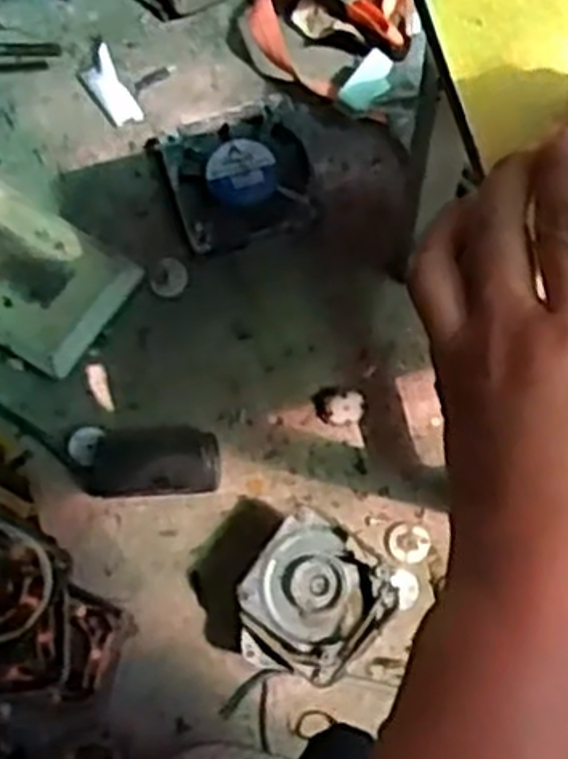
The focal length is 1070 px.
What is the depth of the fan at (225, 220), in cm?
84.2
